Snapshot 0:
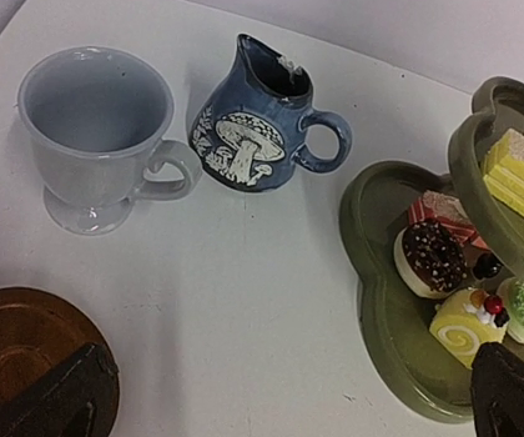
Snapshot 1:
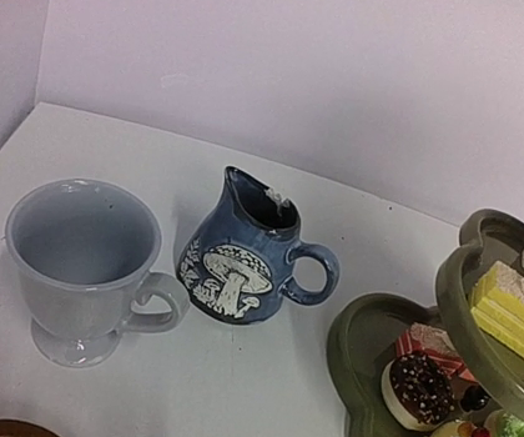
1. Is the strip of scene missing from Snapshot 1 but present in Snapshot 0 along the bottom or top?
Bottom.
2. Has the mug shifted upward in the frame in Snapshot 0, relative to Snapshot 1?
Yes.
